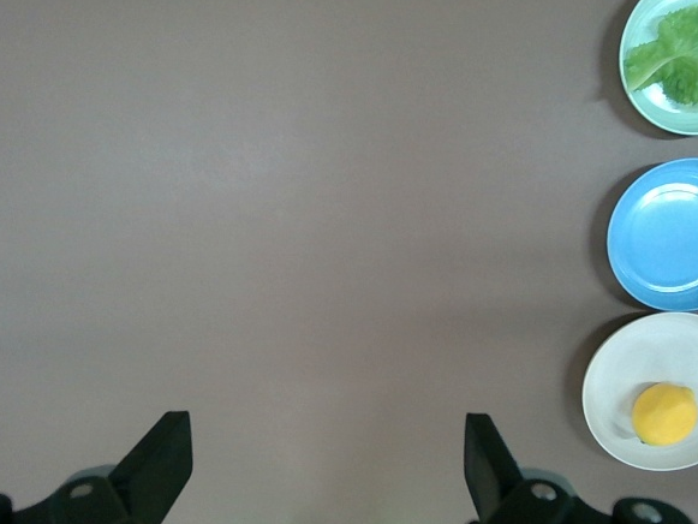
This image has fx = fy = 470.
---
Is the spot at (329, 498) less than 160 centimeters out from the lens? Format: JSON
{"estimate": true}
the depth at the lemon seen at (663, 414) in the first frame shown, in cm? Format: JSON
{"estimate_cm": 59.2}
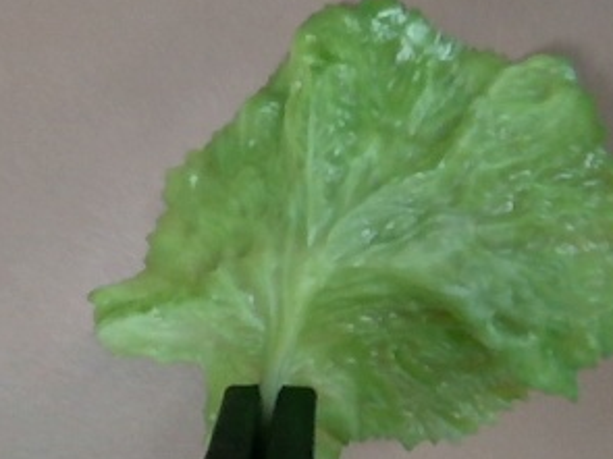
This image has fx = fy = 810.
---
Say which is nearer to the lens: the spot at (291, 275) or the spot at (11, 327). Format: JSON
{"estimate": "spot at (291, 275)"}
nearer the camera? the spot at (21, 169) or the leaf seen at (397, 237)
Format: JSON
{"estimate": "leaf seen at (397, 237)"}
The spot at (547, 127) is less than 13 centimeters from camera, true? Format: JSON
{"estimate": false}
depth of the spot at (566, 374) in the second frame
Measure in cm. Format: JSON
{"estimate_cm": 17.9}
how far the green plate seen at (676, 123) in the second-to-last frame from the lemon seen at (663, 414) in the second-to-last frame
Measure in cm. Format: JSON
{"estimate_cm": 37.4}
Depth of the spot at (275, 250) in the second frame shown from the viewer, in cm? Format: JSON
{"estimate_cm": 18.3}
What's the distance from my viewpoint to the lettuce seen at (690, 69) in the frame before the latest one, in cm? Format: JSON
{"estimate_cm": 55.8}
